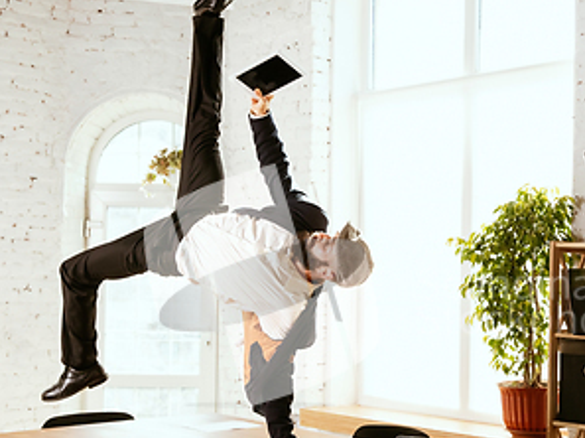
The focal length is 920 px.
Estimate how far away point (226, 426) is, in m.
4.598
